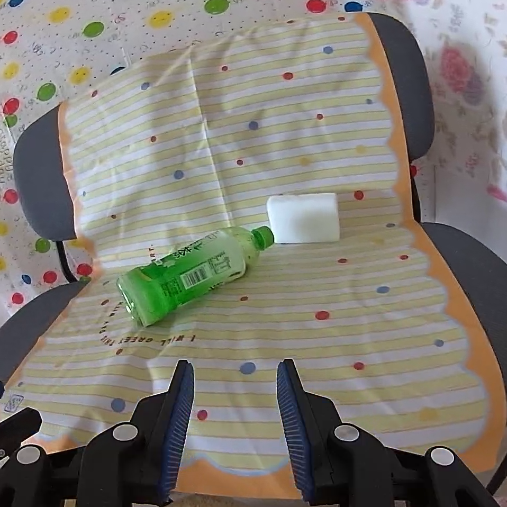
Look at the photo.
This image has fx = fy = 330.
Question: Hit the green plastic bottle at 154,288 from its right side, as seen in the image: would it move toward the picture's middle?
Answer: no

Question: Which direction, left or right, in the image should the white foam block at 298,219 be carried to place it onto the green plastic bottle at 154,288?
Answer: left

